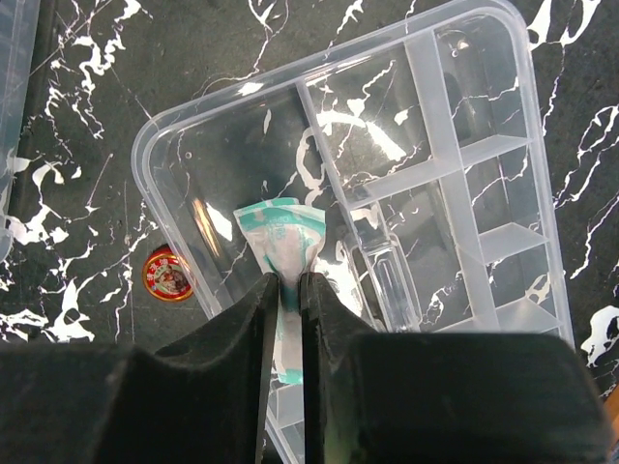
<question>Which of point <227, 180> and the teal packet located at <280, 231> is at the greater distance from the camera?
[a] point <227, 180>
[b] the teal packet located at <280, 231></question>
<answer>a</answer>
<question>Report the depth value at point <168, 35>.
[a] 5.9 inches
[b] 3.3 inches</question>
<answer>a</answer>
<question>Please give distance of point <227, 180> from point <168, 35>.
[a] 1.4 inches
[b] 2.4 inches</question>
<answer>b</answer>
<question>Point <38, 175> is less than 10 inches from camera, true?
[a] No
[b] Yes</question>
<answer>b</answer>
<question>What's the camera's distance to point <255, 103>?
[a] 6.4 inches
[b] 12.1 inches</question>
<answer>a</answer>
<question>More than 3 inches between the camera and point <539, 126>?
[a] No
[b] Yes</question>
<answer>b</answer>
